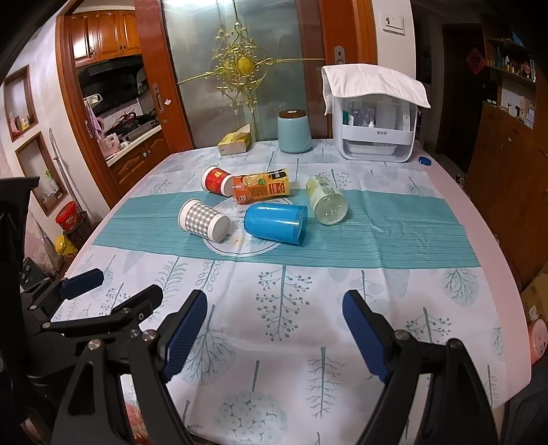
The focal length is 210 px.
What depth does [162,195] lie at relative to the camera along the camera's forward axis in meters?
0.576

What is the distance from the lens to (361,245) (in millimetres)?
353

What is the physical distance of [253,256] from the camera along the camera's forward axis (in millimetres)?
364

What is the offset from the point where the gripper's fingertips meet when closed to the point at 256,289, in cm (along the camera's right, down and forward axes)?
(-3.0, 4.6, 18.7)

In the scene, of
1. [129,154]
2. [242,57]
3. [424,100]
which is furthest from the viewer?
[129,154]

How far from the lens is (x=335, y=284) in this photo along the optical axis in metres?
0.305

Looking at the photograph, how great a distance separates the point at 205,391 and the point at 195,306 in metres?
0.201

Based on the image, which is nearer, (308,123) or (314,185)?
(314,185)

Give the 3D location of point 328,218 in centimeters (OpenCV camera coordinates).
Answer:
(10.3, -3.2, 38.7)

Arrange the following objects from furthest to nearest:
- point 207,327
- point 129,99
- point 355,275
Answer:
point 129,99 > point 355,275 > point 207,327

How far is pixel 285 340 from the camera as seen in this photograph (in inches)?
9.97

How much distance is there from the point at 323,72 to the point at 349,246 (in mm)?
532

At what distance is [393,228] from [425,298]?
161 mm

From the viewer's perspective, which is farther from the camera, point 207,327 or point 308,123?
point 308,123

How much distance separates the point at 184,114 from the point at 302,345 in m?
0.945

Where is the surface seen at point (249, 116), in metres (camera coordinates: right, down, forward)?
(-0.105, -0.488, 0.755)

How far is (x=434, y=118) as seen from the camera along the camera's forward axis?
6.436 ft

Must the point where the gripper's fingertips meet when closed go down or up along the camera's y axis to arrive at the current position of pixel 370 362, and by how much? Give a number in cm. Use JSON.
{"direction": "down", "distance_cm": 2.2}

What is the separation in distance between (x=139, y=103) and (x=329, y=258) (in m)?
2.733

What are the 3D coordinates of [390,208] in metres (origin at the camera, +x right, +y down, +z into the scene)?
(0.258, -0.061, 0.413)

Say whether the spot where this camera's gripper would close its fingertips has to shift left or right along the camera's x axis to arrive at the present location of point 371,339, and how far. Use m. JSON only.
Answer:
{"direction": "right", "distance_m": 0.043}

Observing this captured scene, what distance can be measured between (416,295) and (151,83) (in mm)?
1166

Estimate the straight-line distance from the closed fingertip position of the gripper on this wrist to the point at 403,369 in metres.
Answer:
0.089

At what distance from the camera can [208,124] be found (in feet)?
2.588

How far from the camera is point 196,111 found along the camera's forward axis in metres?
0.745

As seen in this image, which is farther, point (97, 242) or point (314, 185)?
point (97, 242)

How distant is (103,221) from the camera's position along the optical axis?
0.537m
